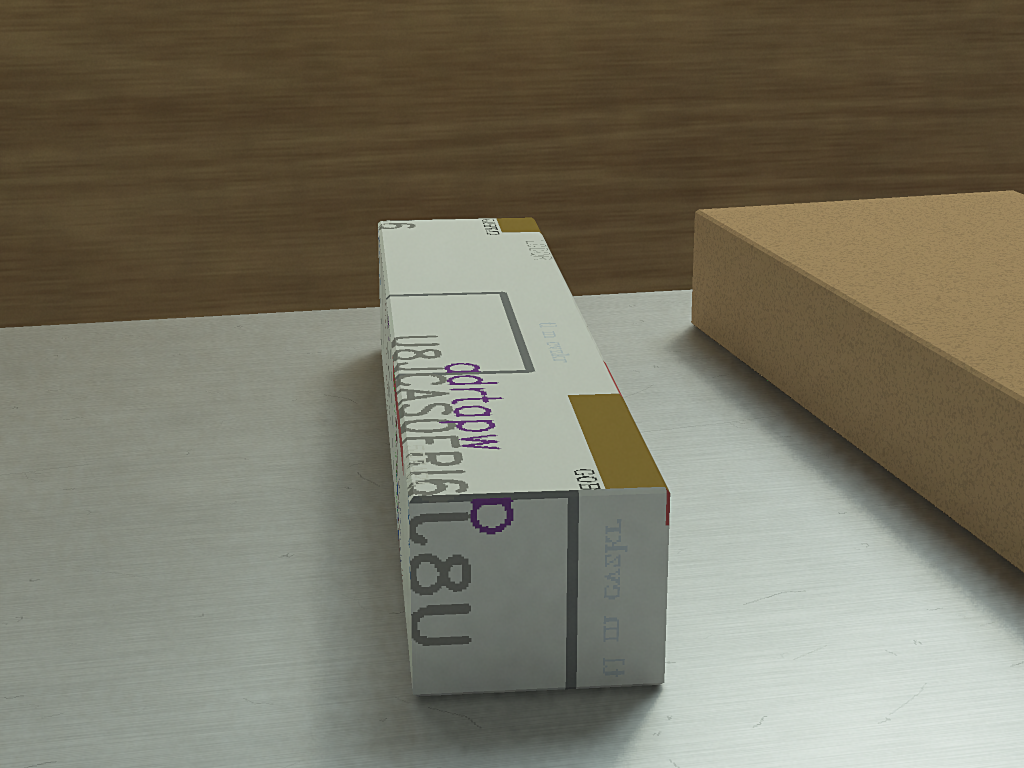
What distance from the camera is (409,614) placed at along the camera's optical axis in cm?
29.2

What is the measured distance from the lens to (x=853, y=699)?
0.287 metres

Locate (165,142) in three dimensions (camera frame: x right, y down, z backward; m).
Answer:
(-0.147, -0.102, -0.735)

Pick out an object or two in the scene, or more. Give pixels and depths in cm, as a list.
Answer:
- box (514,471): 28.7 cm

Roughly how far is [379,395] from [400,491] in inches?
4.53

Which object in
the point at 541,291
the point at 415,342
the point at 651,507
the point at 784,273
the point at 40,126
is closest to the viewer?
the point at 651,507

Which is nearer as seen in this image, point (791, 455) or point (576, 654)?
point (576, 654)

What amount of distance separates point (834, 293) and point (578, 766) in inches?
6.75

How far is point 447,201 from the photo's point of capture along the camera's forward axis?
0.768 metres

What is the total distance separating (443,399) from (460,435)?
0.066 ft

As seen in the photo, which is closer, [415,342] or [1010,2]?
[415,342]

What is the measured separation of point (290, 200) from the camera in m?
0.753

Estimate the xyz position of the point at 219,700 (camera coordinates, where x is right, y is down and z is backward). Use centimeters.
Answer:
(-4.8, 5.2, -28.7)

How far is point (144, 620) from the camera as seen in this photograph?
31.5 centimetres

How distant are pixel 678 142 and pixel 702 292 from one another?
30.8 centimetres

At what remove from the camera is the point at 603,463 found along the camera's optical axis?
291 millimetres

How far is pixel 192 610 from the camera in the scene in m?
0.319

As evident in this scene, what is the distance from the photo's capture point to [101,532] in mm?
354
